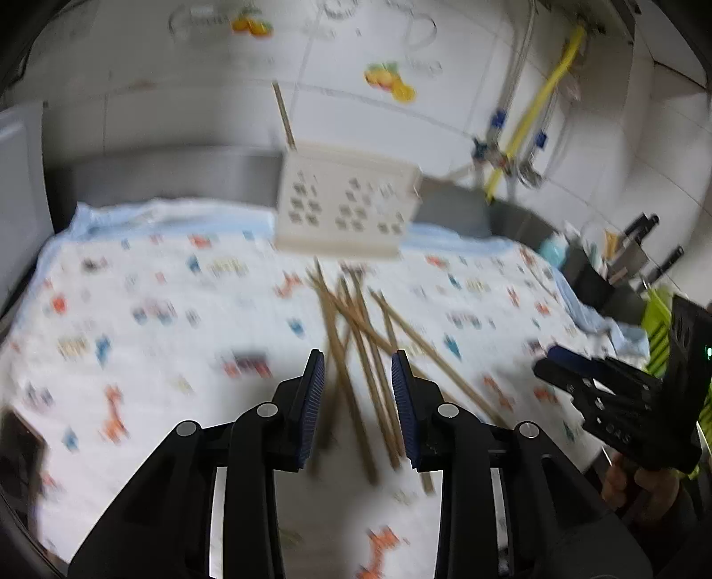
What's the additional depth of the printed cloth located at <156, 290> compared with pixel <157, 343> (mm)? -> around 45 mm
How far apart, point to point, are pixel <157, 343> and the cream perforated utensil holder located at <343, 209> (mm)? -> around 264 mm
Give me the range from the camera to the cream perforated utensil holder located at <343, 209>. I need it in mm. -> around 339 mm
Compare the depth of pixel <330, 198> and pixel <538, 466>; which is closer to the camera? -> pixel <538, 466>
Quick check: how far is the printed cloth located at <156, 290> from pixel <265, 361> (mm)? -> around 157 mm
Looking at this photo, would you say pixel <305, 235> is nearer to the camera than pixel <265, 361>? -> no
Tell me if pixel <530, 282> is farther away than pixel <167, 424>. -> yes
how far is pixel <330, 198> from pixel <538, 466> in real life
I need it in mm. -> around 328 mm
